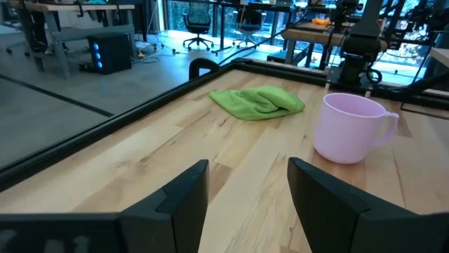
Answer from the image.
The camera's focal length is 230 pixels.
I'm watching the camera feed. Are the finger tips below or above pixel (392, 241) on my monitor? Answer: above
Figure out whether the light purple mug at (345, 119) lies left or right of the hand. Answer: right
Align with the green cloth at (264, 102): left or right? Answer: right
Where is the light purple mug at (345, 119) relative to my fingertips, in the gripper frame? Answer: right: 15.1 cm / down: 3.7 cm / forward: 19.8 cm
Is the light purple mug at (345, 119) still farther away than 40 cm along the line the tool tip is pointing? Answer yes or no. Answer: no
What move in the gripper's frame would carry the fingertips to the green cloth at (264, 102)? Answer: right: 6.4 cm / down: 5.1 cm / forward: 35.4 cm
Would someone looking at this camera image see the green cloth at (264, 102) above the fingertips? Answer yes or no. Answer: yes
